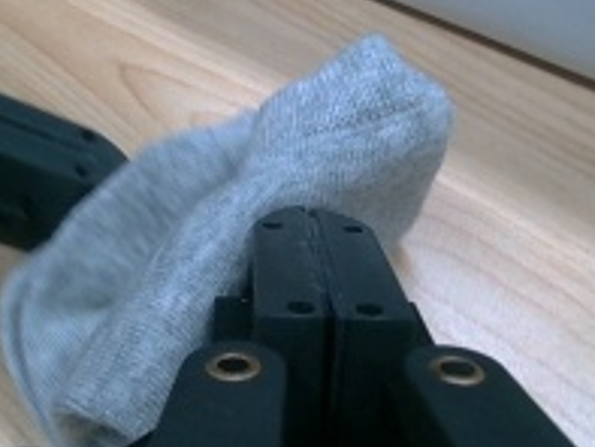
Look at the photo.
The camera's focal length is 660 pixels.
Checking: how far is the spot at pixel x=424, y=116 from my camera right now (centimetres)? 9.7 cm.
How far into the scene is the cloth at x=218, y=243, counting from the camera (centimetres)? 8.8 cm.
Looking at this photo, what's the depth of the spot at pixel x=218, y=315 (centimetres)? 8.3 cm.
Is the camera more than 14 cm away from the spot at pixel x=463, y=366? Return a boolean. False
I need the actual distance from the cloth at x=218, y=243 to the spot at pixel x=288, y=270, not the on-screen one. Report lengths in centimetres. 1.2 cm.
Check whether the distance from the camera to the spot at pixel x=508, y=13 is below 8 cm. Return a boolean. False
